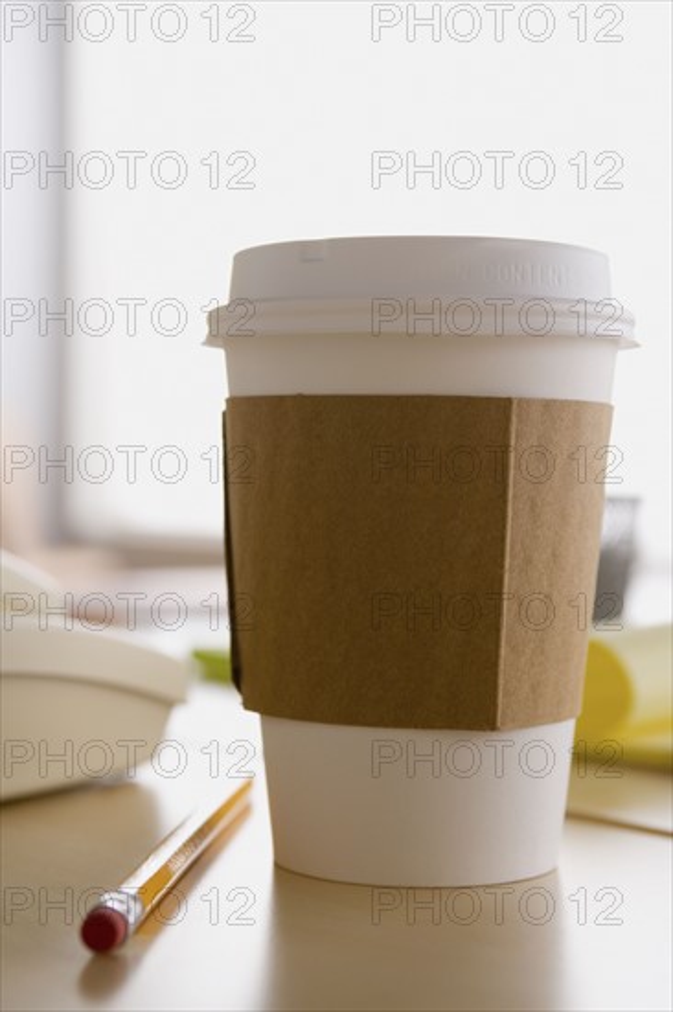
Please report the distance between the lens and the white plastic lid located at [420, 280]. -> Roughly 16.7 inches from the viewpoint.
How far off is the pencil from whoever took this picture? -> 16.3 inches, roughly.
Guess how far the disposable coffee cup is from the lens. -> About 16.8 inches.
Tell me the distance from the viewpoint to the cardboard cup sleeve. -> It's roughly 16.8 inches from the lens.
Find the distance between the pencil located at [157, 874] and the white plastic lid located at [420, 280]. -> About 5.2 inches apart.
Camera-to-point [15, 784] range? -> It's 19.2 inches away.
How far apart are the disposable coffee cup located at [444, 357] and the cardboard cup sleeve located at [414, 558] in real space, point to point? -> Best guess: 1.7 inches.
